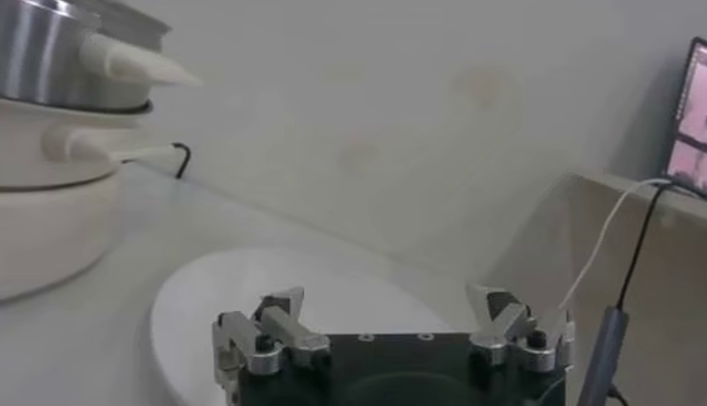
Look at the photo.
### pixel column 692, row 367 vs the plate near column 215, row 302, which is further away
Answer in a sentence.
Out of pixel column 692, row 367 and the plate near column 215, row 302, the one further from the camera is pixel column 692, row 367.

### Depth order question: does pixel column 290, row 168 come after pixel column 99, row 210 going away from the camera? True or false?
True.

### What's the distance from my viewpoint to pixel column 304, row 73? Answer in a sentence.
The estimated depth of pixel column 304, row 73 from the camera is 64.5 cm.

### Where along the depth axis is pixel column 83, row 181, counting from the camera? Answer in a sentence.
The image puts pixel column 83, row 181 at a depth of 31.0 cm.

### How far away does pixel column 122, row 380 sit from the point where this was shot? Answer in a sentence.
From where the picture was taken, pixel column 122, row 380 is about 27.2 cm away.

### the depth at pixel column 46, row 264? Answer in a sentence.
The distance from the camera to pixel column 46, row 264 comes out to 30.5 cm.

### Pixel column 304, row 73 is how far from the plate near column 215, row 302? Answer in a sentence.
The Euclidean distance from the plate near column 215, row 302 to pixel column 304, row 73 measures 40.3 cm.

